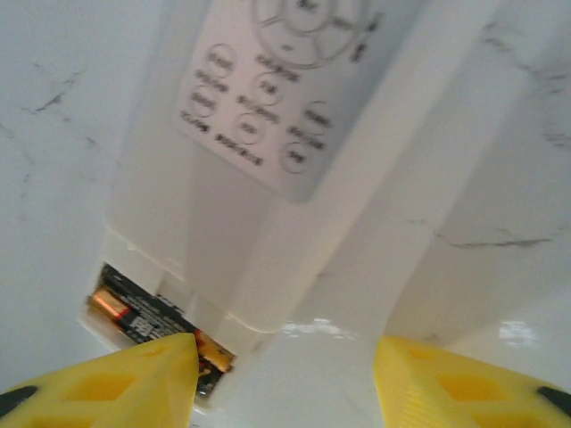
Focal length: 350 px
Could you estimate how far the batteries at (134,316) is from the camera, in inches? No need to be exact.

4

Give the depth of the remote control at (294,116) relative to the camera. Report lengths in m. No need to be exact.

0.07

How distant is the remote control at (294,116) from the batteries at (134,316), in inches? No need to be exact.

3

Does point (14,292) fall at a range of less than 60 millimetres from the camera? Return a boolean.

false

